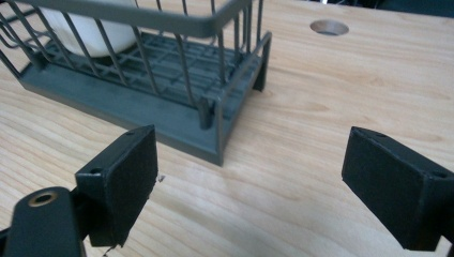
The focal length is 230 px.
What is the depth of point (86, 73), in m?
0.217
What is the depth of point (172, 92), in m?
0.187
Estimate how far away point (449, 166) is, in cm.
16.1
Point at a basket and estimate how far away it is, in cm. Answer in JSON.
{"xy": [176, 82], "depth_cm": 19.1}
